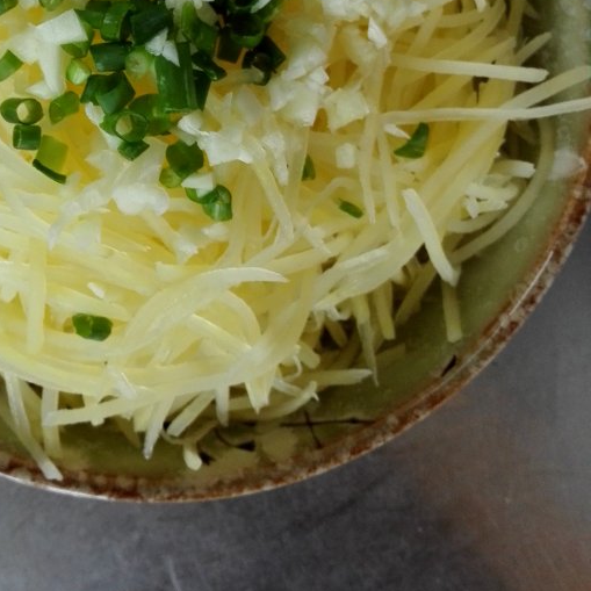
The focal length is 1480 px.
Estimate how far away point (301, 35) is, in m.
0.328
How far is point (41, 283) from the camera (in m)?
0.335
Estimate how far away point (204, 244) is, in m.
0.333
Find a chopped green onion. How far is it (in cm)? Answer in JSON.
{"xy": [177, 80], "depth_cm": 31.5}
